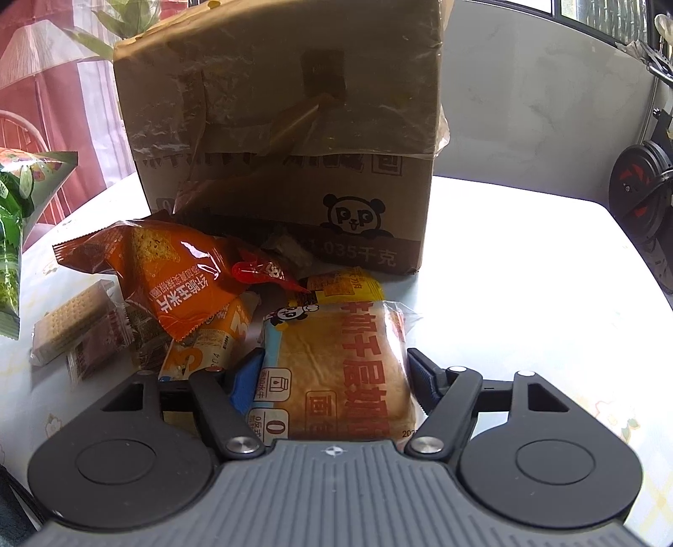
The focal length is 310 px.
Query: Checking: how far is the cardboard box at 286,139 from my camera right now, in inches? Tell me briefly.
Result: Close to 7.2 in.
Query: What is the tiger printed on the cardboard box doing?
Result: The animal printed on the cardboard box is a panda, not a tiger.
Query: I want to know how far point 88,312 is from the camera. I need it in inches. Tell me briefly.
Result: 8.2 in or so.
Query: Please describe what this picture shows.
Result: A dark gripper reaches around a wrapped snack on a white-covered table, with other packaged snacks and a cardboard box behind it.
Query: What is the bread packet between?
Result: The bread packet is between the two jaws of the gripper.
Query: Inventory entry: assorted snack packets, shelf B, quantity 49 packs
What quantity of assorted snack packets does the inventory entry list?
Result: The entry lists 49 packs.
Query: Estimate the camera's range to the cracker pack at 72,324. I need it in inches. Tell me briefly.
Result: Estimated at 7.8 in.
